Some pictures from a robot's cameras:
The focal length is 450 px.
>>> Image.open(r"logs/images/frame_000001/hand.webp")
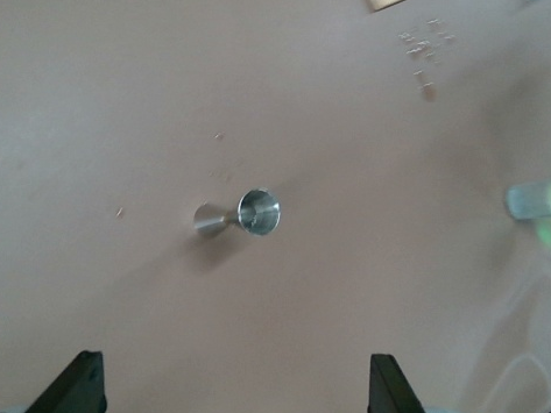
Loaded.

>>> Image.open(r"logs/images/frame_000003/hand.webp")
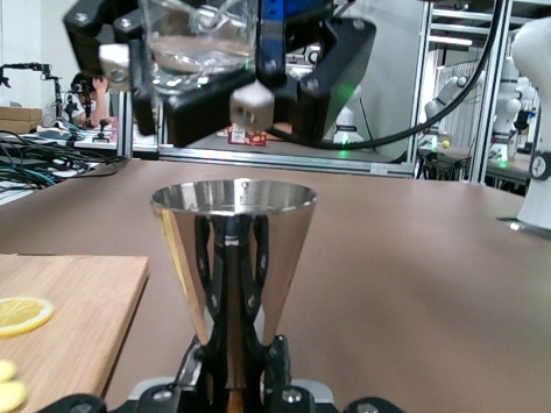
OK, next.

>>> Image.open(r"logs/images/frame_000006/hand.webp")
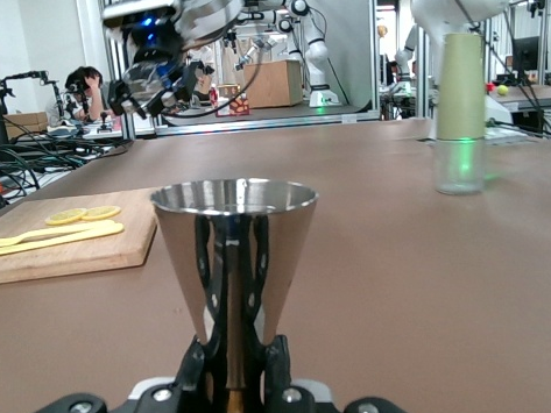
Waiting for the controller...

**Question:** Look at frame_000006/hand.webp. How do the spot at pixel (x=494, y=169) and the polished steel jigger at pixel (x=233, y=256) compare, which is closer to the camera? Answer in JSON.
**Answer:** {"estimate": "polished steel jigger at pixel (x=233, y=256)"}

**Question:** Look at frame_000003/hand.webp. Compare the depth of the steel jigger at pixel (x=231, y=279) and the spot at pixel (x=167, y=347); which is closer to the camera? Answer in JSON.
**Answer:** {"estimate": "steel jigger at pixel (x=231, y=279)"}

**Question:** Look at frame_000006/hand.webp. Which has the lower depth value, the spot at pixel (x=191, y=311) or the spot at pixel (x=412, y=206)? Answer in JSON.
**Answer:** {"estimate": "spot at pixel (x=191, y=311)"}

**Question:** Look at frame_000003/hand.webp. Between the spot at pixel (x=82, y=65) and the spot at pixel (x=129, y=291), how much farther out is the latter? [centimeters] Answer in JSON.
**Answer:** {"estimate_cm": 14.5}

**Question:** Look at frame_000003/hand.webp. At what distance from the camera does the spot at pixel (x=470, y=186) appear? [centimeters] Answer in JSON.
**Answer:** {"estimate_cm": 148.2}

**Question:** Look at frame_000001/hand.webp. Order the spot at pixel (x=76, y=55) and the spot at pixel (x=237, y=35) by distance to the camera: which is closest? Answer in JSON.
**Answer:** {"estimate": "spot at pixel (x=76, y=55)"}

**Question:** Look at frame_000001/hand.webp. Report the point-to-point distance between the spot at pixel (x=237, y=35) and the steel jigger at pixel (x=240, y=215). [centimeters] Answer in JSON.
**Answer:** {"estimate_cm": 28.0}

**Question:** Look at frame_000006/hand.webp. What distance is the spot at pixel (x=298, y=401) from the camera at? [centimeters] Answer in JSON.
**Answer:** {"estimate_cm": 11.7}

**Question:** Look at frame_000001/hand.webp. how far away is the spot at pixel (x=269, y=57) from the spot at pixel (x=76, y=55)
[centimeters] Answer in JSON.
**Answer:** {"estimate_cm": 25.8}

